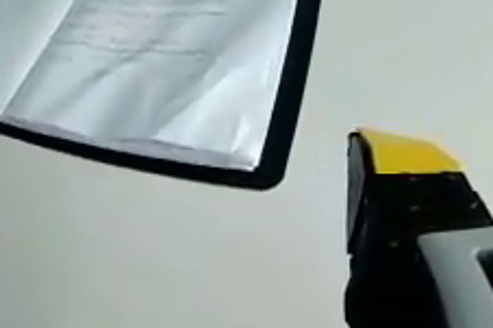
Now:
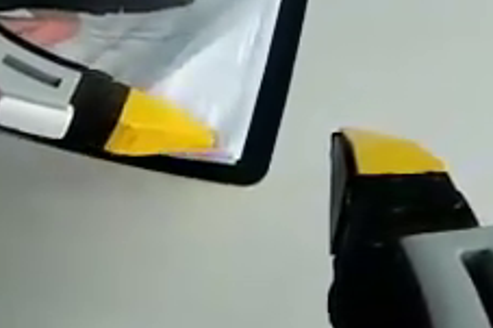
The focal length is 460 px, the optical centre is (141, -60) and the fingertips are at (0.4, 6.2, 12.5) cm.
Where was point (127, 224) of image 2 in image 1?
[141, 226]
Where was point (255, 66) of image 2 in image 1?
[269, 79]
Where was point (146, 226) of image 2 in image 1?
[154, 228]
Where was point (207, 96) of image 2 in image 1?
[224, 107]
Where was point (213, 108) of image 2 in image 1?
[230, 118]
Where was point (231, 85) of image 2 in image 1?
[247, 97]
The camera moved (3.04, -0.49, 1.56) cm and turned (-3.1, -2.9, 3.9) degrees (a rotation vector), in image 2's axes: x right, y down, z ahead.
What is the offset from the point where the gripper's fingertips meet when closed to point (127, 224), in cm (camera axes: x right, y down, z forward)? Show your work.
Same point in image 1: (141, 226)
Lens distortion: too large to triangulate
Depth ≈ 19.6 cm
Right of the camera ≈ -0.7 cm
Down from the camera ≈ 14.1 cm
From the fingertips = (right, down, depth) − fingertips = (-0.7, 14.1, 19.6) − (0.4, 6.2, 12.5) = (-1.1, 7.9, 7.1) cm
If I closed now, would that point be between the fingertips? no
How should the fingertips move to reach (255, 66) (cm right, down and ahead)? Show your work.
Same point in image 1: (269, 79)
Lens distortion: too large to triangulate
Depth ≈ 22.6 cm
Right of the camera ≈ 5.9 cm
Down from the camera ≈ 6.5 cm
From the fingertips = (right, down, depth) − fingertips = (5.9, 6.5, 22.6) − (0.4, 6.2, 12.5) = (5.5, 0.3, 10.1) cm
If I closed now, would that point be between the fingertips? no
